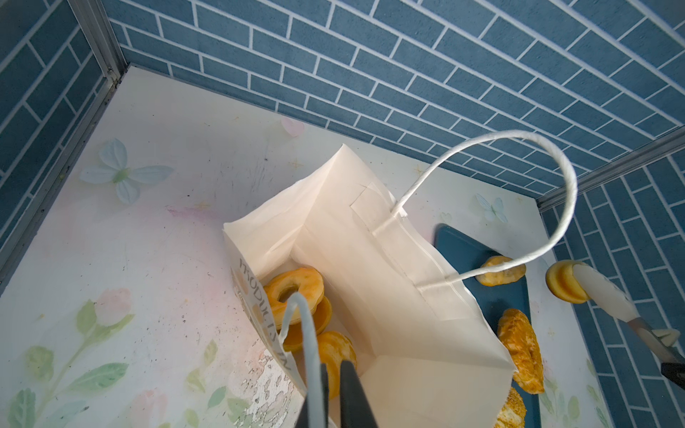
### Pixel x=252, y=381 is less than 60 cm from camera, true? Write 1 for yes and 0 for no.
1

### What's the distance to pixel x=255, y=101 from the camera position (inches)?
21.7 in

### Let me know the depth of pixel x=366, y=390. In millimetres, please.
306 mm

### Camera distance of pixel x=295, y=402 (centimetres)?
34.9 cm

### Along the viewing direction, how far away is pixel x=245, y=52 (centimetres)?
46.2 cm

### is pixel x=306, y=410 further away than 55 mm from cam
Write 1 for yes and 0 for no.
1

